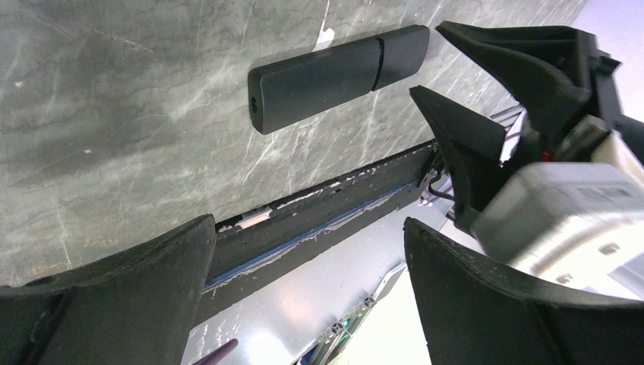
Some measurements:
I need to know: is the point at (322, 17) nearer the camera than the point at (307, 123) is? Return a boolean.

True

is the remote control near (338, 76) more distant from the lens than the point at (540, 71)
Return a boolean.

True

I need to know which of the point at (425, 198) and the point at (225, 22) is farther from the camera.

point at (425, 198)

